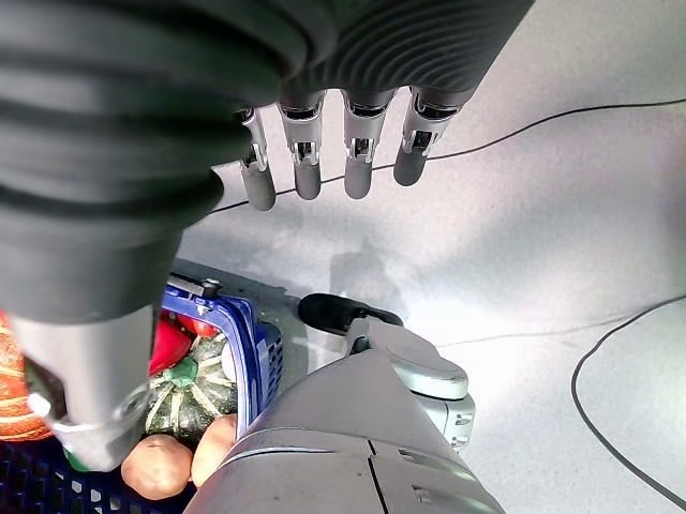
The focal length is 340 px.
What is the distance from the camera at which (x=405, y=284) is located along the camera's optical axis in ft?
2.116

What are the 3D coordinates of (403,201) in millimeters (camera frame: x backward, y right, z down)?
(-651, 149, -138)

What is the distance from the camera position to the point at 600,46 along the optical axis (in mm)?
611

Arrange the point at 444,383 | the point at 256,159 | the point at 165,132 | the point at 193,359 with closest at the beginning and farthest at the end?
1. the point at 165,132
2. the point at 256,159
3. the point at 444,383
4. the point at 193,359

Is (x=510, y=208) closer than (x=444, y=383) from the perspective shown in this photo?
No

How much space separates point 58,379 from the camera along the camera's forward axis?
60 mm

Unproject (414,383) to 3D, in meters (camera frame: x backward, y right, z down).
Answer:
(-0.317, 0.083, 0.104)

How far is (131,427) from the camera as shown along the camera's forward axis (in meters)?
0.095

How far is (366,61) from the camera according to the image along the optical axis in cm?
7.1

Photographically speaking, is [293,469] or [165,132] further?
[293,469]

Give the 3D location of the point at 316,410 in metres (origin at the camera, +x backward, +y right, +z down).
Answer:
(-0.173, -0.005, 0.071)

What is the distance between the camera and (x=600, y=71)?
1.998 ft

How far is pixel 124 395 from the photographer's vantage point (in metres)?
0.074

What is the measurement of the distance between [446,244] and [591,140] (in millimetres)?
316

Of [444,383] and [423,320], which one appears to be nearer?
[444,383]

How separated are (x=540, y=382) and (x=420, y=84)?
68.1 centimetres

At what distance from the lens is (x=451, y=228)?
2.092 feet

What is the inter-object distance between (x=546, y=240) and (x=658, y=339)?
25.8 cm

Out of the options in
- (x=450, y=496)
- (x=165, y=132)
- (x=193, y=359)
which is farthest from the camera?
(x=193, y=359)

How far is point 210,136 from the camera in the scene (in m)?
0.053

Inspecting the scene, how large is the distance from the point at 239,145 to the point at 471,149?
67.1cm

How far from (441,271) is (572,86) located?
0.413 meters

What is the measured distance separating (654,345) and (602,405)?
139 mm
